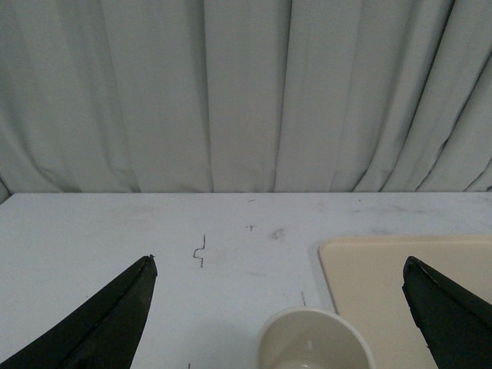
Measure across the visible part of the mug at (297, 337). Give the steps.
Physical size ≈ 8.8 cm
Edges: (259, 337), (361, 337)
Size in the image = 361 − 259 = 102 px
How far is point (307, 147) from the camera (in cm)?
53.6
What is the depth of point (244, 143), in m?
0.529
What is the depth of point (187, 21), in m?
0.425
